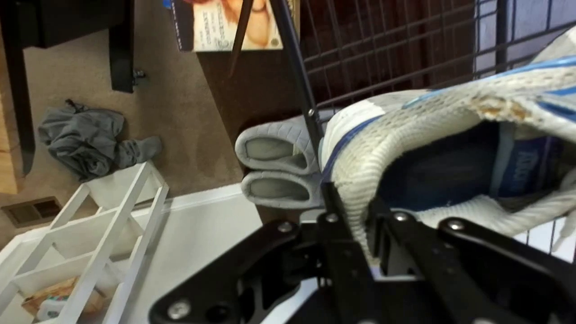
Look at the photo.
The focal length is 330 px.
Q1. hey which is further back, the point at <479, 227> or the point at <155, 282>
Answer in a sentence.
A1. The point at <155, 282> is the more distant one.

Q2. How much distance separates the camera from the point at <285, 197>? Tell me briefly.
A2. 67.0 cm, roughly.

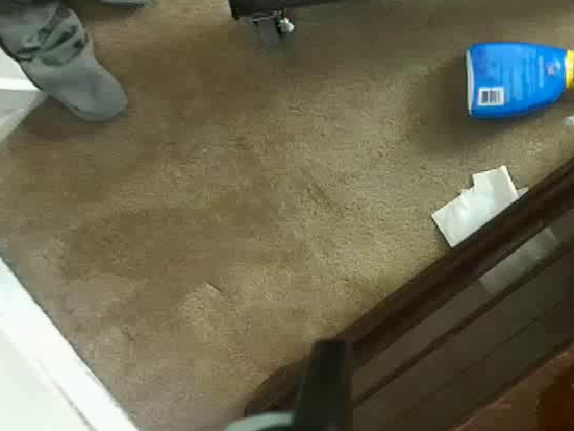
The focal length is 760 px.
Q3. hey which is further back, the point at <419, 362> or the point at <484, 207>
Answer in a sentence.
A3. The point at <484, 207> is the more distant one.

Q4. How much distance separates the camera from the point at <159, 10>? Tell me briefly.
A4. 126.7 cm, roughly.

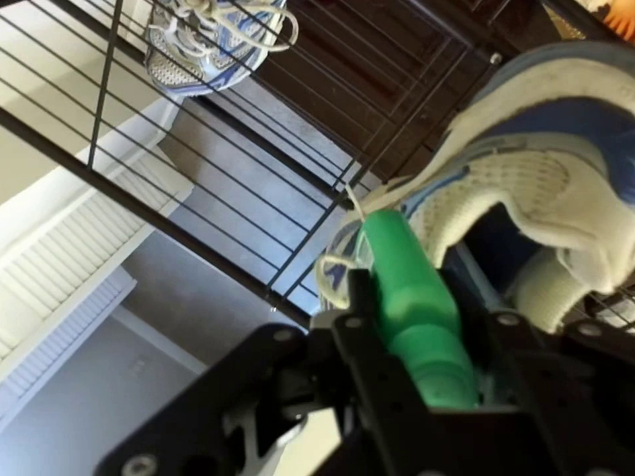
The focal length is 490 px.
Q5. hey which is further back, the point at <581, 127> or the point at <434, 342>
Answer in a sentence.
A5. The point at <581, 127> is the more distant one.

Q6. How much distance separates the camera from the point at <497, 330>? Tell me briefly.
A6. 12.3 cm, roughly.

